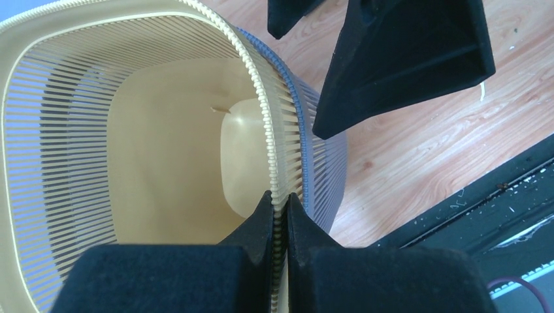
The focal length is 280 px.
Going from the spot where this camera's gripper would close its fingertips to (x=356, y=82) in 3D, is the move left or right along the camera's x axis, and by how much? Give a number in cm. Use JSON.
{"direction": "right", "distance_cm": 3.2}

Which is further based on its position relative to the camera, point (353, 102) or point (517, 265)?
point (517, 265)

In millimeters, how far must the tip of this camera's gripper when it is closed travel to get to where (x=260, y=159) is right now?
184

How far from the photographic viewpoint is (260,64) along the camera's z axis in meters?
0.129

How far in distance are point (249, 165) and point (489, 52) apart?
0.867 feet

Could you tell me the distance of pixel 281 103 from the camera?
13.2cm

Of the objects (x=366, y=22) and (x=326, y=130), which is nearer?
(x=366, y=22)

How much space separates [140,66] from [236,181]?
6.40 inches

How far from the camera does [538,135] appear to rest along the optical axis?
1.365 ft

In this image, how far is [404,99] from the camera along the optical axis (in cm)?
12.8

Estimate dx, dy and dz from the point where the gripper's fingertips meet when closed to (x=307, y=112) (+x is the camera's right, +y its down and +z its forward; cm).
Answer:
(1.5, -4.5, 1.0)

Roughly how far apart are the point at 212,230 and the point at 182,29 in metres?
0.210

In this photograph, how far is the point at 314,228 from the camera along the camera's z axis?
92 millimetres

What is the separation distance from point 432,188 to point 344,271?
0.491 metres

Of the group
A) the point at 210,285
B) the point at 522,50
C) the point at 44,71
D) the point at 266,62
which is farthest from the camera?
the point at 522,50

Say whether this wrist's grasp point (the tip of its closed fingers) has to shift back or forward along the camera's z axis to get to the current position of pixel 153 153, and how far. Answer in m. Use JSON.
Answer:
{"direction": "forward", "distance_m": 0.122}

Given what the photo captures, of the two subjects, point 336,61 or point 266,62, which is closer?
point 336,61

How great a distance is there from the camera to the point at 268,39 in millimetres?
530

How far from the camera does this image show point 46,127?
0.685 ft

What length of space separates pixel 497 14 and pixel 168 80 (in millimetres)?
490

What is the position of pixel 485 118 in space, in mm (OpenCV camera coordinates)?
(317, -64, 435)

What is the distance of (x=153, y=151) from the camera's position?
0.270 metres

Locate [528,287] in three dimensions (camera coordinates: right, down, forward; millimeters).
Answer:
(373, 194, 423)

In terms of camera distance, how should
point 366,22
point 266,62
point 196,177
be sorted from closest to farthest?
point 366,22
point 266,62
point 196,177

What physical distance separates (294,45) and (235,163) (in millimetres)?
289

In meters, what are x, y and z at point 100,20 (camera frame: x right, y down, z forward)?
(-0.104, -0.080, 0.160)

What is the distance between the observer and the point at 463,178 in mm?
446
